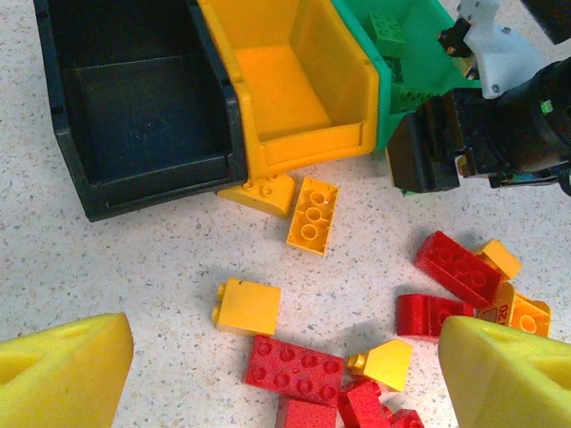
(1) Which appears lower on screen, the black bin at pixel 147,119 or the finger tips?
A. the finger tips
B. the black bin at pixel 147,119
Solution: A. the finger tips
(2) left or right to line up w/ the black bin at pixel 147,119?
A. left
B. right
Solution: A. left
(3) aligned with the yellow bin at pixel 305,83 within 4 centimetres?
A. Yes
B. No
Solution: A. Yes
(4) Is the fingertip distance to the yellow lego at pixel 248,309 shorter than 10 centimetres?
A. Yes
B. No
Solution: B. No
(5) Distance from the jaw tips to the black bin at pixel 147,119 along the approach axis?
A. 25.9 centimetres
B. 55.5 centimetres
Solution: A. 25.9 centimetres
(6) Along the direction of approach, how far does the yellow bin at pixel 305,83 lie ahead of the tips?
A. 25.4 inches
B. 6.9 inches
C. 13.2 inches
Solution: C. 13.2 inches
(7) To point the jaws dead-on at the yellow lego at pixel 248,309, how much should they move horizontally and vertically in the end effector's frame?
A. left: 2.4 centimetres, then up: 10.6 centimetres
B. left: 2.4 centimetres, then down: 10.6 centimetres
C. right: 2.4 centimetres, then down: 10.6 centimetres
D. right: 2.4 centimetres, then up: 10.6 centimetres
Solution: B. left: 2.4 centimetres, then down: 10.6 centimetres
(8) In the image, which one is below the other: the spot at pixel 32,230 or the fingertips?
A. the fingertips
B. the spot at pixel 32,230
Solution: A. the fingertips
